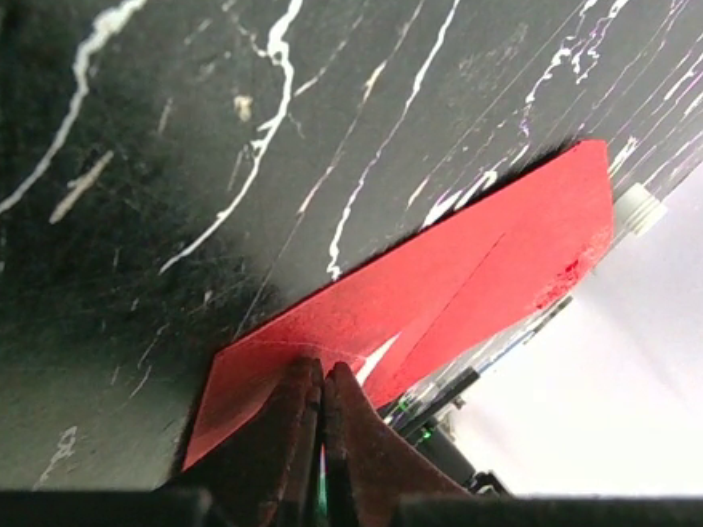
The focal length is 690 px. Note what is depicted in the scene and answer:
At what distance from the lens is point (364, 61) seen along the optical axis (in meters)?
0.072

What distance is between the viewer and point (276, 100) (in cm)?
6.5

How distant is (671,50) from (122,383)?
0.153 meters

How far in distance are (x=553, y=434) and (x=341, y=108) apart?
32.98 inches

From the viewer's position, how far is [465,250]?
172 millimetres

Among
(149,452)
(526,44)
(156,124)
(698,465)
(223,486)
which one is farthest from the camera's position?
(698,465)

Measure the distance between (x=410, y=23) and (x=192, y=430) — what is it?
8.8cm

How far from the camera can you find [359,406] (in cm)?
10.9

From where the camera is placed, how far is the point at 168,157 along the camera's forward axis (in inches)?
2.37

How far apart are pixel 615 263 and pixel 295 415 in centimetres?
68.4

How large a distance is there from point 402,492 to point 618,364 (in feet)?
2.449

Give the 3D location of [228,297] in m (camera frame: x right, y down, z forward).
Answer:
(-0.017, 0.005, 0.093)

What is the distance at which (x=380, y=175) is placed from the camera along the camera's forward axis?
0.098 meters

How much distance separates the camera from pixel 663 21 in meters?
0.146

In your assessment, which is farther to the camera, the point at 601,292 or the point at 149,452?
the point at 601,292

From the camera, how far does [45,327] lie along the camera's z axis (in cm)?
6.6

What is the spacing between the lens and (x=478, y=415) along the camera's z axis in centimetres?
90.4

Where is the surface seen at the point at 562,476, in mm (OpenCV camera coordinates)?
(260, 263, 855)

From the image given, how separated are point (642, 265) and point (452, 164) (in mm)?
653

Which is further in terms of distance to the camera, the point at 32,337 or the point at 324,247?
the point at 324,247

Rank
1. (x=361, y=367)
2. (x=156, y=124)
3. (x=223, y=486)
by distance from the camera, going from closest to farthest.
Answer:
(x=156, y=124)
(x=223, y=486)
(x=361, y=367)

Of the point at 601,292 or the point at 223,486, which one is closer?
the point at 223,486

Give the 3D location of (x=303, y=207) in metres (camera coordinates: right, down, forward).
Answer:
(-0.006, -0.007, 0.089)
